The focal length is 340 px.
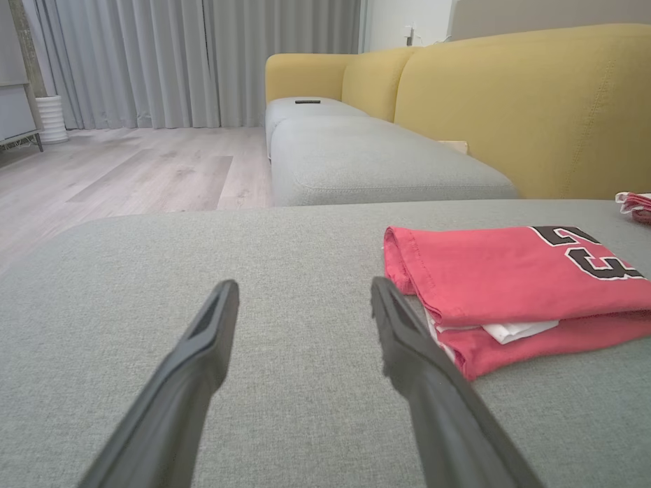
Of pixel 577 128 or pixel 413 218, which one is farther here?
pixel 577 128

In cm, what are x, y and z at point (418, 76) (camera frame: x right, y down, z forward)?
(39.2, -71.1, 149.5)

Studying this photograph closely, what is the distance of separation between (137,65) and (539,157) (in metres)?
3.789

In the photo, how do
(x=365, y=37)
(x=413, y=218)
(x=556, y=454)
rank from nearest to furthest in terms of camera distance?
(x=556, y=454) < (x=413, y=218) < (x=365, y=37)

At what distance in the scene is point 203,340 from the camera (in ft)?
0.257

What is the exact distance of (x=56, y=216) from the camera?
138.0cm

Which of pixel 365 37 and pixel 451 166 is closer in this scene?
pixel 451 166

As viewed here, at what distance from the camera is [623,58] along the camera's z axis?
26.82 inches

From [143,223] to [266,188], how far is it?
4.527ft

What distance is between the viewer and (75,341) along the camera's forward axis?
0.250 m

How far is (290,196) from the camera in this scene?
2.639 feet

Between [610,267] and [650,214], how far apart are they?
28.0 cm

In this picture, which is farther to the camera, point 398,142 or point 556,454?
point 398,142

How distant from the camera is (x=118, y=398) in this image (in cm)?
21.0

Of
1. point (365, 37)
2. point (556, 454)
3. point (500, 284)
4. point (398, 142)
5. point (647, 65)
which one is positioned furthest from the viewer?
point (365, 37)

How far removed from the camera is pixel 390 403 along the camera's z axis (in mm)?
222

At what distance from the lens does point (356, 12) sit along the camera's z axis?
11.452ft

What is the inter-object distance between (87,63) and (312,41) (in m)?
2.253

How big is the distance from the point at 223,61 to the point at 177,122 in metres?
0.785

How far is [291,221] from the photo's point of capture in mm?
458

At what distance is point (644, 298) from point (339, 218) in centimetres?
31.5

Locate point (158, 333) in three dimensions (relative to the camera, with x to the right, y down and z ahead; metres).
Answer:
(-0.133, 0.071, 0.260)

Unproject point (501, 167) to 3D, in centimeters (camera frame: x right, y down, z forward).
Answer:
(47.6, -20.7, 96.0)
